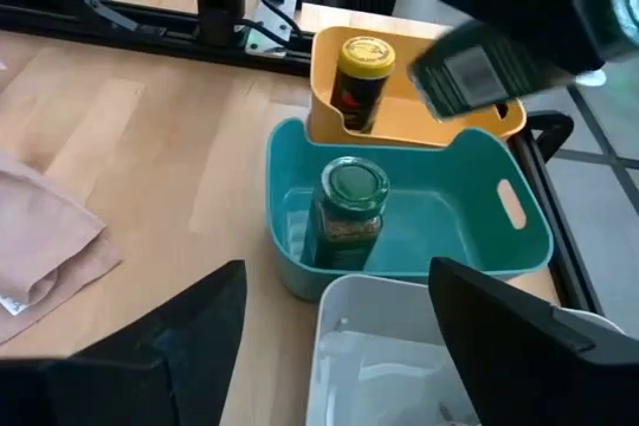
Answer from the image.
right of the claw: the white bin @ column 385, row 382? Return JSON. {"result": true}
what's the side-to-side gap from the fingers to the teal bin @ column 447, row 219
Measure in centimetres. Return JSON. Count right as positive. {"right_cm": 13.4}
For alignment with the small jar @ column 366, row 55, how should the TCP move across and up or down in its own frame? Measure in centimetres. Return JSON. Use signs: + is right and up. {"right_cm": 4.7, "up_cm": 6.7}
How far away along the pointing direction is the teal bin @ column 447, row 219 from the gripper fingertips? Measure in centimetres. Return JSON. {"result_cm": 25.4}
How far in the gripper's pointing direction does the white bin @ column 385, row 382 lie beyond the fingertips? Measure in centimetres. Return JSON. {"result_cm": 12.0}
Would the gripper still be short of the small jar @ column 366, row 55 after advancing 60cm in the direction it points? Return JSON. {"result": false}
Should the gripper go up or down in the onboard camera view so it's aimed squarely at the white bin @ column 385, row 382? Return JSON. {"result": "down"}
